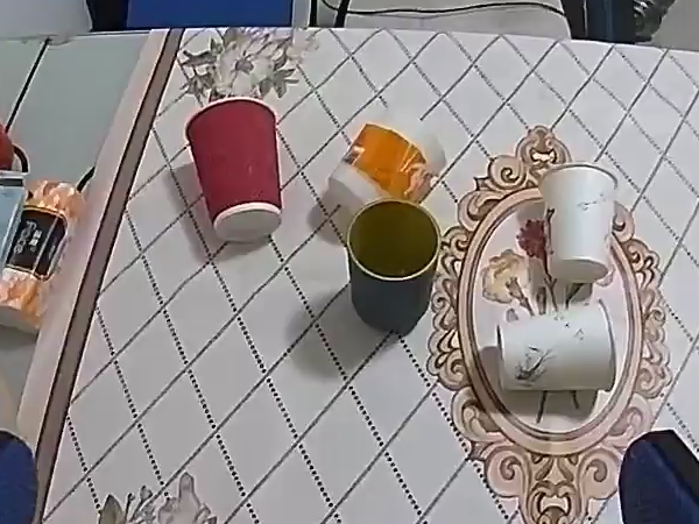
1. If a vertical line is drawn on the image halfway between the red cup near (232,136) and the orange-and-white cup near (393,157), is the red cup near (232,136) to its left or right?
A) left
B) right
A)
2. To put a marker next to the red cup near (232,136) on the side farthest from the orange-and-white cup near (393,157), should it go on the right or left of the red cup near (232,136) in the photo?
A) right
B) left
B)
